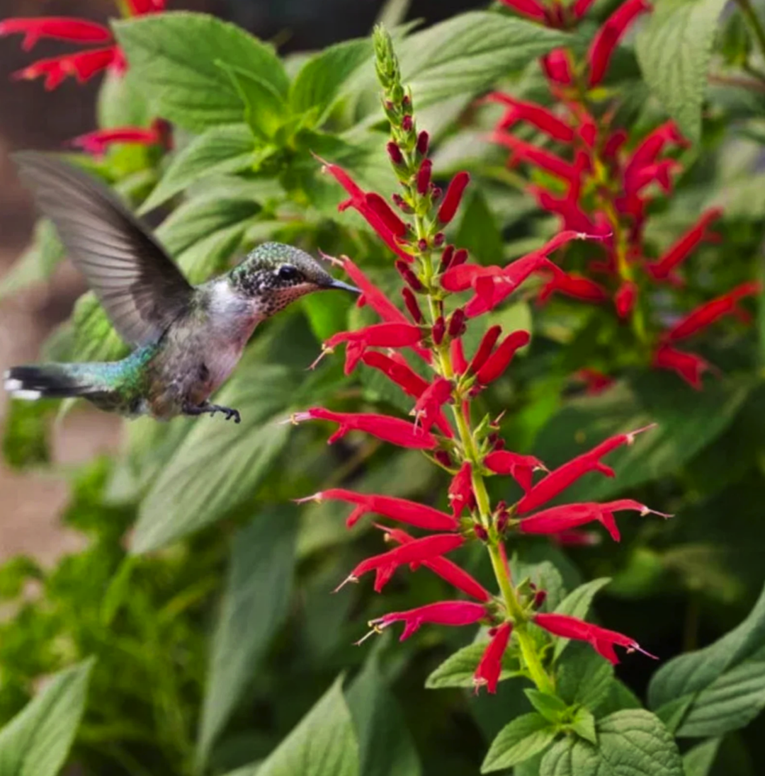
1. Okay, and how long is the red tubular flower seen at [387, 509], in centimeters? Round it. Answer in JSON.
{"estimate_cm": 3}
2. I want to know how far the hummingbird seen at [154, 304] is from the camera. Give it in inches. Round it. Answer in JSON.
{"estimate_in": 15}
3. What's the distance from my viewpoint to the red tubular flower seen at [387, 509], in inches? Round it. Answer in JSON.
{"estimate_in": 15}
